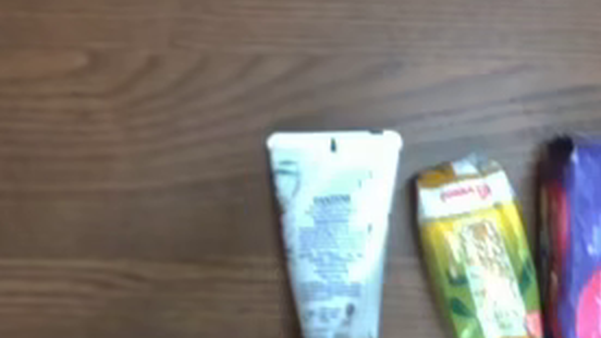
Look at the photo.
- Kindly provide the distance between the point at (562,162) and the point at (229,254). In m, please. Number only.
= 0.199
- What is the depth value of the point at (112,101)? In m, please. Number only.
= 0.440
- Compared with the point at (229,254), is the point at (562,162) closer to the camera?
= yep
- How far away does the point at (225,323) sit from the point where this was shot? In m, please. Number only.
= 0.425
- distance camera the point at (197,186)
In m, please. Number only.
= 0.432
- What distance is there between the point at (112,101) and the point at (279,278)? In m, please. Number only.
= 0.145
